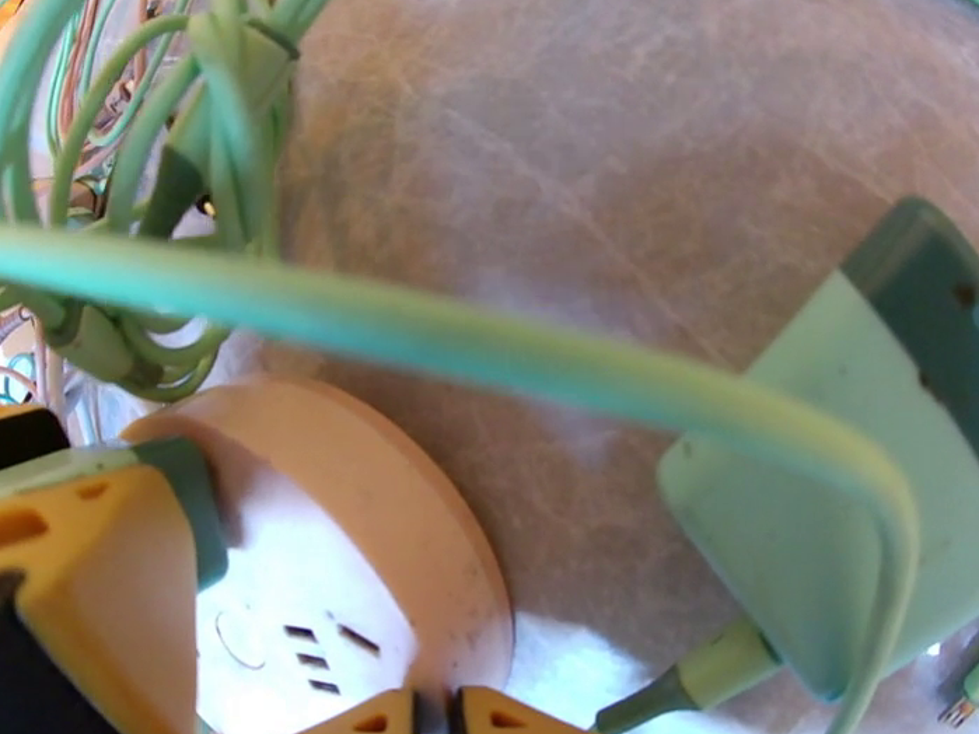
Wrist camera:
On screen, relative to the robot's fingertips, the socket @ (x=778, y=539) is higher.
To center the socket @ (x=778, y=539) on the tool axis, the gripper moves 3.1 cm right and 4.9 cm up.
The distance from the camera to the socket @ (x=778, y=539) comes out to 5.0 cm.
